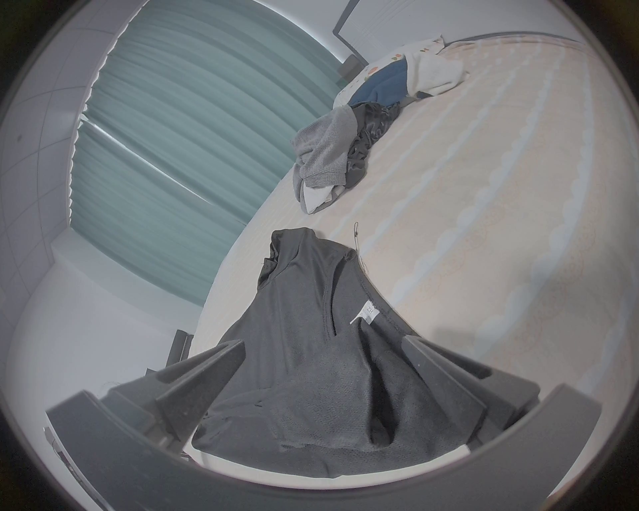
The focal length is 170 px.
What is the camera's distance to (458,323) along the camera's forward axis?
95mm

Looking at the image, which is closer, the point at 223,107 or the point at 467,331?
the point at 467,331

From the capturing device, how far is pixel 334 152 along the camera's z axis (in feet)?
0.939

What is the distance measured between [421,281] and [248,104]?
1.672m

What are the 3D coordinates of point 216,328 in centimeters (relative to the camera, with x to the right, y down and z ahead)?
(-38.8, 27.9, 56.3)

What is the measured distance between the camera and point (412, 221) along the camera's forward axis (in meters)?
0.170

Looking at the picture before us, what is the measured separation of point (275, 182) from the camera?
59.52 inches

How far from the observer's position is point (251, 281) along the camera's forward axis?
1.585 ft

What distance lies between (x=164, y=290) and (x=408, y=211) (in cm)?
298.9

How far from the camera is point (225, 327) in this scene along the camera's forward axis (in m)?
0.473

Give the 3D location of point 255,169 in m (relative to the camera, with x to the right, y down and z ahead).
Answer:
(-0.565, -0.759, 1.402)

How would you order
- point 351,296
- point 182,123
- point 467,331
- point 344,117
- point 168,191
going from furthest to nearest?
point 168,191, point 182,123, point 344,117, point 351,296, point 467,331

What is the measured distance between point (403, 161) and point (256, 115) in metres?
1.485

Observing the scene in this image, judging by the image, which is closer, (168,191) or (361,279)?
(361,279)

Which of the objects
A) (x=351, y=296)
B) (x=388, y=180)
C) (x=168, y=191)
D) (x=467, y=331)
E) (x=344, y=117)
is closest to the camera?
(x=467, y=331)

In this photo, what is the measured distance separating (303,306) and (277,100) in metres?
1.606

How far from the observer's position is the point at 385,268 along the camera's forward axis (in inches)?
6.68

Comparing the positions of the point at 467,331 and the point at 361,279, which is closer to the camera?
the point at 467,331

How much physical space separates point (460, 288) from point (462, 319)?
2.3 centimetres

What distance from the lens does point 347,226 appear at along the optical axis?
0.836ft

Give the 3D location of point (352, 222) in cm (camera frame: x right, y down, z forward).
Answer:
(5.1, -4.7, 25.1)

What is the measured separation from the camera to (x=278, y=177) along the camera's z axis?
4.871ft

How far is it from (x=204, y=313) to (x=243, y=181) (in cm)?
115.8
